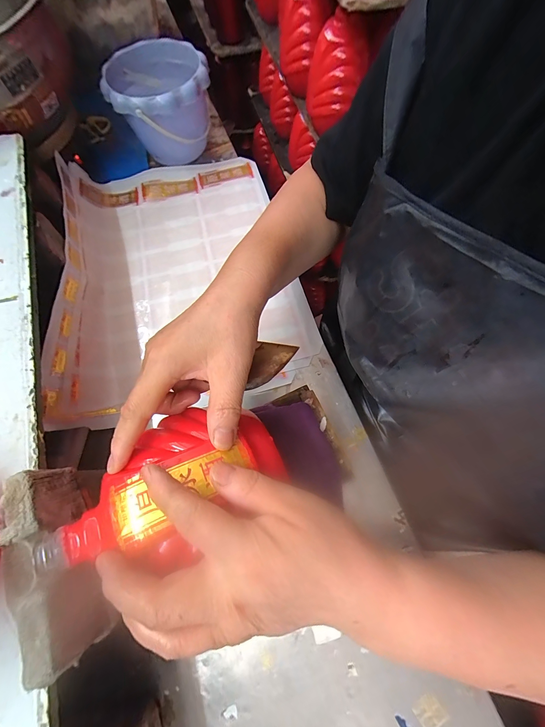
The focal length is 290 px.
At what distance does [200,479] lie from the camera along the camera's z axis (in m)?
0.193

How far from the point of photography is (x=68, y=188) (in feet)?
1.381

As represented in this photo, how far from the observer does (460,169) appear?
0.187 m

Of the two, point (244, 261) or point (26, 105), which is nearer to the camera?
point (244, 261)

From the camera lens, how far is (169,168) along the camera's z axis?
20.13 inches

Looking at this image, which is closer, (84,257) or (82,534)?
(82,534)

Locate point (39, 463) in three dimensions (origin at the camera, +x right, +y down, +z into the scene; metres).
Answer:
(-0.184, 0.079, 0.229)

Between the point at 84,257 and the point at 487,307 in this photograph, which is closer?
the point at 487,307

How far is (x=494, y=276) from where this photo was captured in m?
0.176

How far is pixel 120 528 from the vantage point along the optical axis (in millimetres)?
179

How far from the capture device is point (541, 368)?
0.166m

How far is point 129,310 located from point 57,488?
0.265 metres

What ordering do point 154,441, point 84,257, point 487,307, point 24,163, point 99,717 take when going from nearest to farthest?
point 487,307 → point 154,441 → point 99,717 → point 24,163 → point 84,257

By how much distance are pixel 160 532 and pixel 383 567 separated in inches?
5.33

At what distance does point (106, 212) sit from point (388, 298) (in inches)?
18.60

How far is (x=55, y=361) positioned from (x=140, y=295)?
142 millimetres

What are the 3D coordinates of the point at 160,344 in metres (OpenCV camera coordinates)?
(-0.078, -0.013, 0.203)

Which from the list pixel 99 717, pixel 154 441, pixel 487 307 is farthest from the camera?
pixel 99 717

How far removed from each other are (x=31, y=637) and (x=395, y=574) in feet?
0.692

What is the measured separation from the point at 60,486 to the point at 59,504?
0.040 ft

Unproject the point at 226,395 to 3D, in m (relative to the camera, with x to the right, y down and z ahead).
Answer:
(-0.032, 0.022, 0.201)

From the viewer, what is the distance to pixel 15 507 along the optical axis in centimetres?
18.7

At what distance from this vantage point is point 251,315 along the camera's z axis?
0.213 meters
